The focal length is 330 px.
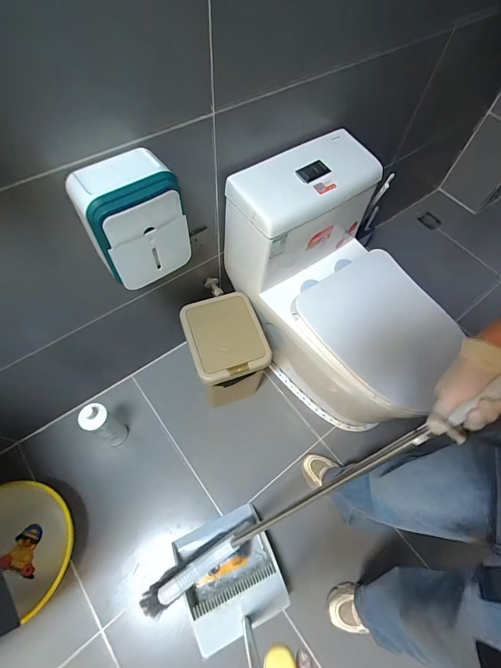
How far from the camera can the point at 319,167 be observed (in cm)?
82.7

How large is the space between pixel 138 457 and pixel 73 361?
14.95 inches

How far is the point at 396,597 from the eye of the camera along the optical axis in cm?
66.9

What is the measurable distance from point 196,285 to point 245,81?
23.18 inches

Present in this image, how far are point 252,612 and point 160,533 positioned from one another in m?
0.330

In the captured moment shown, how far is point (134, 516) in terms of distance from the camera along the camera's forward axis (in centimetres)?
98.1

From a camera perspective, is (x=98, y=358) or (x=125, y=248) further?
(x=98, y=358)

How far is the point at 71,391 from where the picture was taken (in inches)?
44.33

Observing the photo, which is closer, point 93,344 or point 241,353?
point 241,353

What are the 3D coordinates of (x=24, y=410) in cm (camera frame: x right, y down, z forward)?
(-72.2, 24.6, 105.5)

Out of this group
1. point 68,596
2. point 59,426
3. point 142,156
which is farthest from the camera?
point 59,426

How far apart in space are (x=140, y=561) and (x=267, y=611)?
0.375m

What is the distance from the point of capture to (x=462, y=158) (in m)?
1.635

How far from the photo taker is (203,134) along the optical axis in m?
0.708

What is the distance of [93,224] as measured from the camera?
0.540 m

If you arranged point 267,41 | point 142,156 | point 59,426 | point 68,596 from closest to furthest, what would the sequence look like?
point 142,156, point 267,41, point 68,596, point 59,426

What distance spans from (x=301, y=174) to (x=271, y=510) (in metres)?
0.967

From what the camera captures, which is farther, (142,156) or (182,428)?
(182,428)

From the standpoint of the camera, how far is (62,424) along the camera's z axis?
3.614 ft

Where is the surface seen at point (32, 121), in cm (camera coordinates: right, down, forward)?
(-44.4, -43.2, 67.2)

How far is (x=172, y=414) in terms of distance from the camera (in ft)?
3.885

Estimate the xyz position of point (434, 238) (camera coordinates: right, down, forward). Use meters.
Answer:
(1.015, -0.529, 1.823)

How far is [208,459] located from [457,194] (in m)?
1.829
